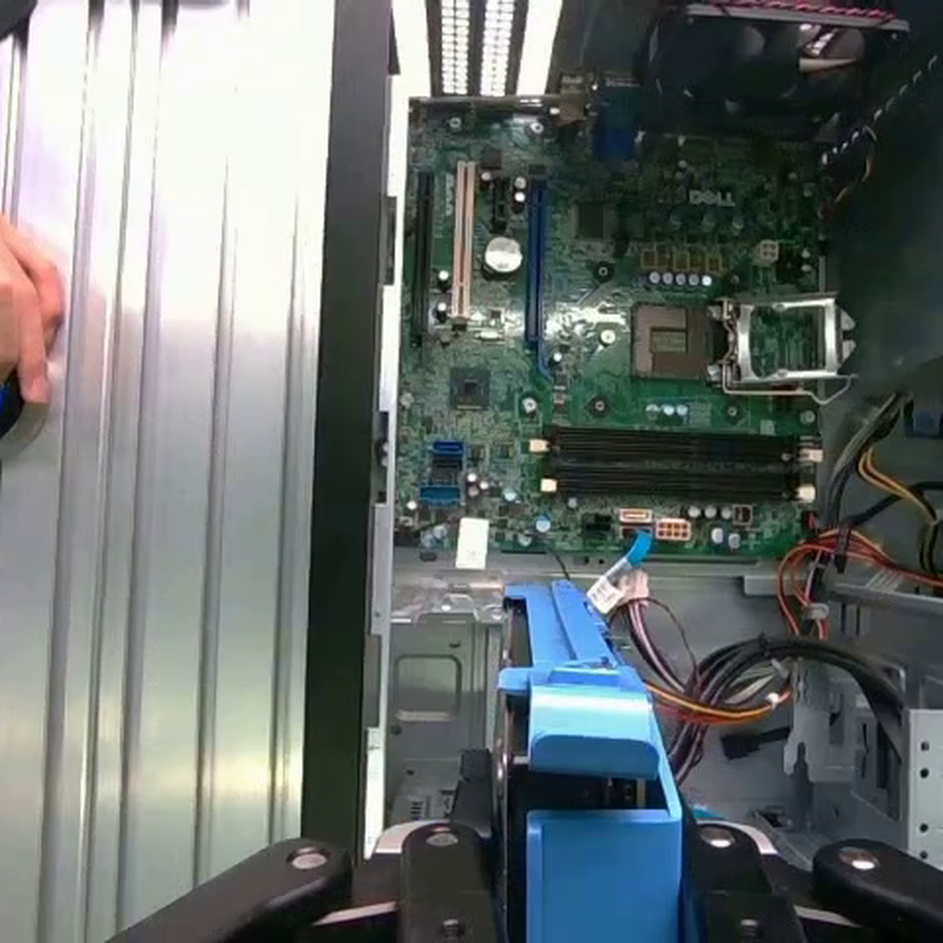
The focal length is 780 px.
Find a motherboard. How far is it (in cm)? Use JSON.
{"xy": [623, 329], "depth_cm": 42.9}
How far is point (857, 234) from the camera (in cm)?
41.3
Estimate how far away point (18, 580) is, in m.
0.414
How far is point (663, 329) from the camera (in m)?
0.428
